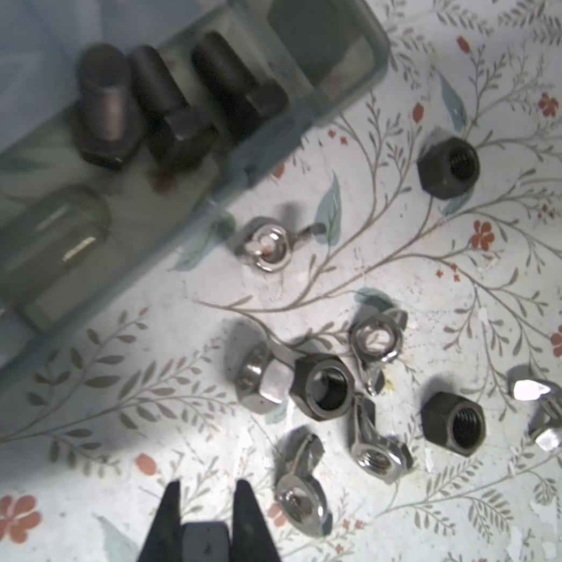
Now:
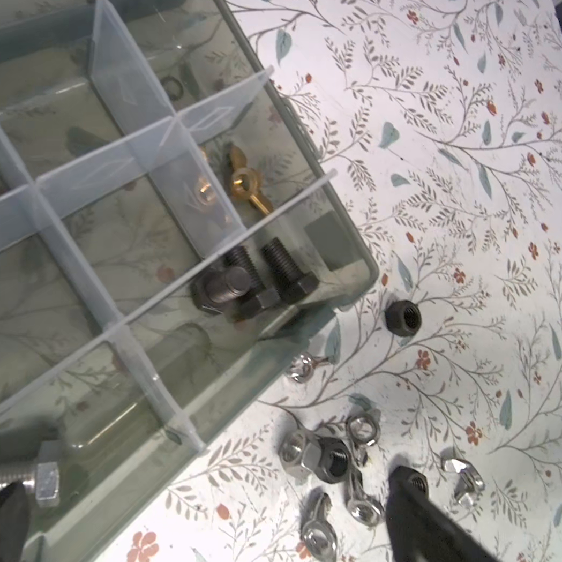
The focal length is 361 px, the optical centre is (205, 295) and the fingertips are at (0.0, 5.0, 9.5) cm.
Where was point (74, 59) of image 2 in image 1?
out of view
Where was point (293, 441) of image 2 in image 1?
[255, 359]
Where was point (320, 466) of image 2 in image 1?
[302, 395]
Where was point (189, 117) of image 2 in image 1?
out of view
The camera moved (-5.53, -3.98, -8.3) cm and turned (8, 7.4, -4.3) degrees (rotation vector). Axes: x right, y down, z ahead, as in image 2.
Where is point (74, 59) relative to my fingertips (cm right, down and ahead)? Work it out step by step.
Same point in image 1: out of view, so can't triangulate
Depth by eye ≈ 20.7 cm
Right of the camera ≈ -7.6 cm
Down from the camera ≈ -12.7 cm
From the fingertips = (right, down, depth) − fingertips = (-7.6, -12.7, 20.7) − (0.0, 5.0, 9.5) = (-7.6, -17.7, 11.2) cm
Is that point where the fingertips would close? no
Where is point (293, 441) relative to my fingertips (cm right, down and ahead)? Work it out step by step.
Same point in image 1: (255, 359)
Lens distortion: small
With the camera's turn undone = (255, 359) rotated by (-8, -7.4, 4.3) degrees = (202, 414)
Shift in x = 202 − 293 = -91 px
Pixels from centre = 202 − 205 = -3 px
Depth = (focal length × move right − pixels from centre × move ahead) / shift = (361 × (-5.53) − (-3) × (-8.3)) / (-91) = (-1996.33 − 24.9) / (-91) = -2021.23 / (-91) = 22.2 cm
Right of the camera ≈ 5.4 cm
Down from the camera ≈ 8.4 cm
From the fingertips = (right, down, depth) − fingertips = (5.4, 8.4, 22.2) − (0.0, 5.0, 9.5) = (5.4, 3.4, 12.7) cm
Is that point where the fingertips would close? no
